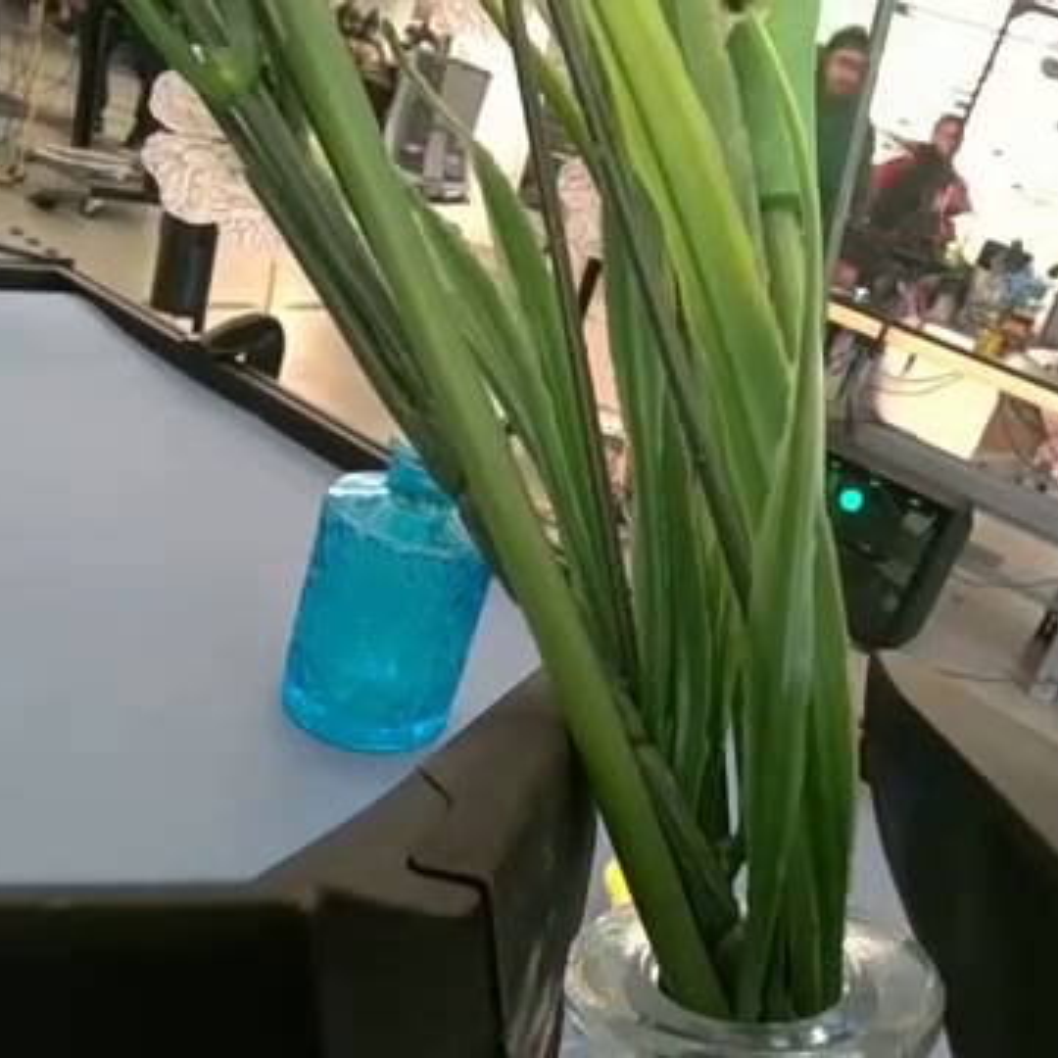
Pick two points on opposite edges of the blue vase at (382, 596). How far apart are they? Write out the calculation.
Actual size ≈ 5.8 cm
Endpoints: (308, 579), (477, 619)
Apparent size = √((477 - 308)² + (619 - 579)²) = 174 px
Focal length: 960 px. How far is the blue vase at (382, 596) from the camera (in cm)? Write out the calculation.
Depth = focal length × actual size / apparent size = 960 × 5.8 / 174 = 32.0 cm
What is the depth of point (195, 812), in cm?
28.5
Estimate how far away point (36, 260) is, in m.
0.643
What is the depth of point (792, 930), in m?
0.093
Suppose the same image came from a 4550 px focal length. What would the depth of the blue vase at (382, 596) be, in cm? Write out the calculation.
Depth = focal length × actual size / apparent size = 4550 × 5.8 / 174 = 151.7 cm
